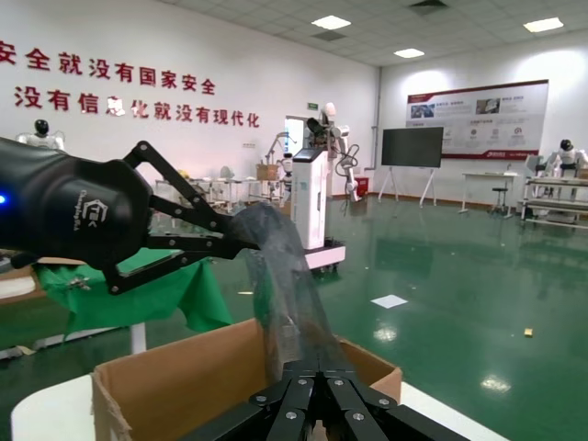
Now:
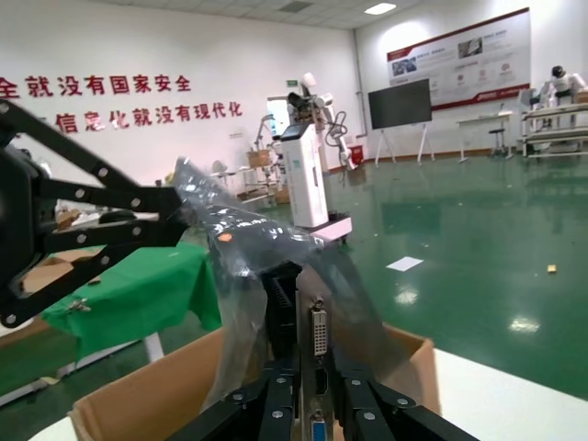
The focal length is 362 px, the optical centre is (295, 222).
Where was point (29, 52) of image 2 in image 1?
[69, 31]
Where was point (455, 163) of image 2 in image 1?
[455, 212]
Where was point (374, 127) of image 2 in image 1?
[383, 163]
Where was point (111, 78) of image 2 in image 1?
[141, 69]
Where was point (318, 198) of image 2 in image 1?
[317, 222]
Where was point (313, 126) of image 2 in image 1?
[326, 153]
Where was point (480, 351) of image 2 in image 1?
[446, 398]
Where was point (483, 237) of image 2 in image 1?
[469, 289]
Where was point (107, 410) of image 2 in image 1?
[119, 379]
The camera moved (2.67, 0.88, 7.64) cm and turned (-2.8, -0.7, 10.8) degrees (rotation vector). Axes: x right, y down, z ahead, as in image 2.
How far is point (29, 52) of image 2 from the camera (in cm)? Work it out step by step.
Match in image 1: (69, 31)
Lens distortion: small
Corrected for the turn = (69, 31) rotated by (2.8, 0.7, -10.8) degrees = (36, 56)
Disparity in x = 36 - 29 = 7 px, too small to triangulate
Depth by eye ~ 458.3 cm
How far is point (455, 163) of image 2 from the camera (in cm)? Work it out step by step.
Match in image 1: (455, 212)
Lens distortion: small
Corrected for the turn = (455, 212) rotated by (2.8, 0.7, -10.8) degrees = (455, 164)
Disparity in y = 164 - 163 = 1 px, too small to triangulate
Depth by eye ~ 603.4 cm
